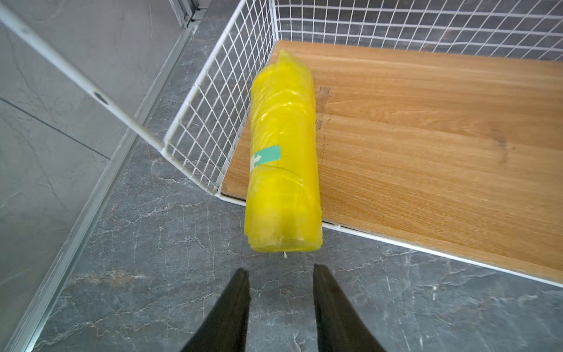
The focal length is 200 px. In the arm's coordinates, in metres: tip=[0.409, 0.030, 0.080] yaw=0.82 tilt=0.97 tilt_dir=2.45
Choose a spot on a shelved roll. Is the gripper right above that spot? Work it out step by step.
Shelved roll: pixel (283, 146)
Going straight down, the gripper lands at: (288, 280)
Offset right in the image ≈ 0.002 m
Offset up in the image ≈ 0.069 m
Image right, in the arm's axes = (cos(yaw), sin(yaw)) = (cos(0.82), sin(0.82)) = (0.682, 0.731)
Image up, in the arm's axes = (-sin(yaw), cos(yaw)) = (-0.731, 0.682)
Move = offset right × image right + offset up × image up = 0.002 × (0.682, 0.731) + 0.069 × (-0.731, 0.682) = (-0.049, 0.049) m
Goal = tip + move = (0.409, 0.030) + (-0.049, 0.049) = (0.360, 0.079) m
Length of the move = √((-0.049)² + 0.049²) = 0.069 m
Lined up (within 0.02 m)? 0.069 ≥ 0.02, so no
